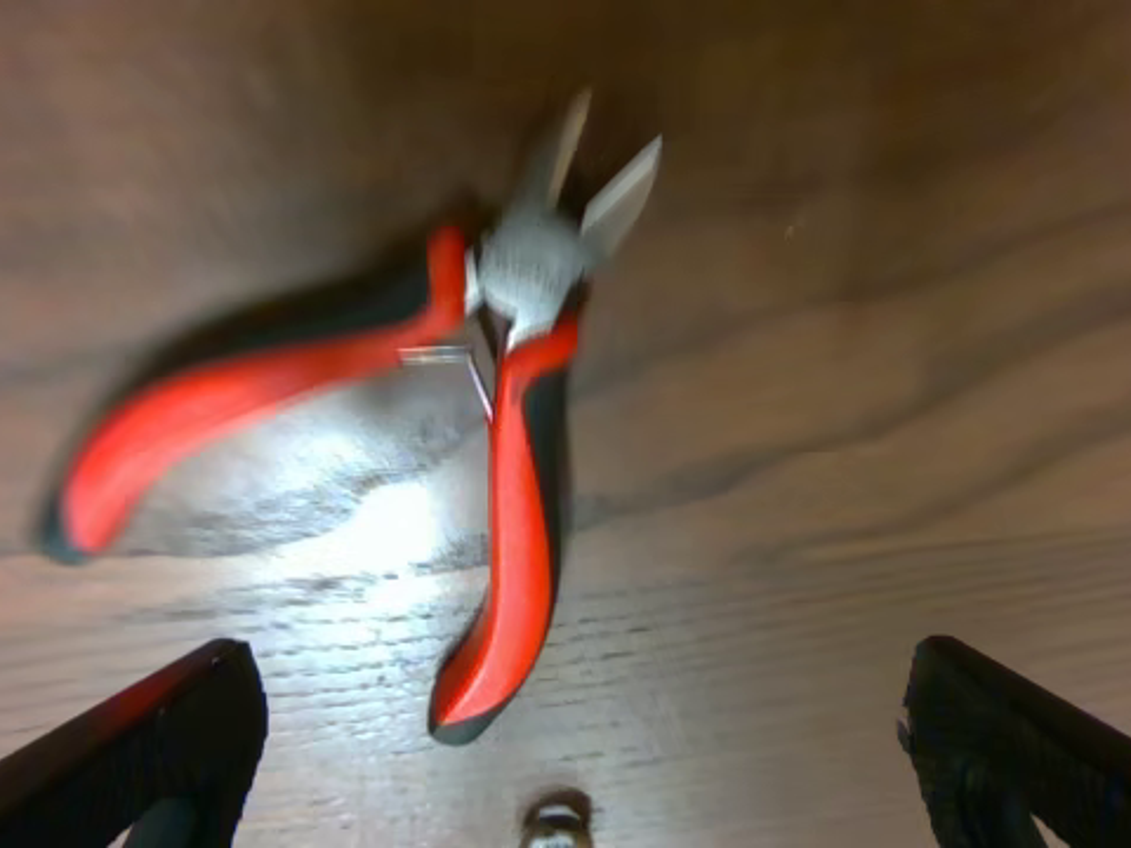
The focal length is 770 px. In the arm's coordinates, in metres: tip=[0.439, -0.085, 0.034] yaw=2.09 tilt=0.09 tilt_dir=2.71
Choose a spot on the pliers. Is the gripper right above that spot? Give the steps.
Pliers: pixel (512, 281)
Spot straight below the gripper: (553, 542)
Error right in the image ≈ -0.006 m
Error up in the image ≈ 0.045 m
Image right, in the arm's axes = (cos(yaw), sin(yaw)) = (cos(2.09), sin(2.09)) = (-0.496, 0.868)
Image up, in the arm's axes = (-sin(yaw), cos(yaw)) = (-0.868, -0.496)
Move = error right × image right + error up × image up = -0.006 × (-0.496, 0.868) + 0.045 × (-0.868, -0.496) = (-0.036, -0.028) m
Target = tip + move = (0.439, -0.085) + (-0.036, -0.028) = (0.403, -0.113) m
Length of the move = √((-0.036)² + (-0.028)²) = 0.046 m
Lined up (within 0.02 m)? 0.046 ≥ 0.02, so no
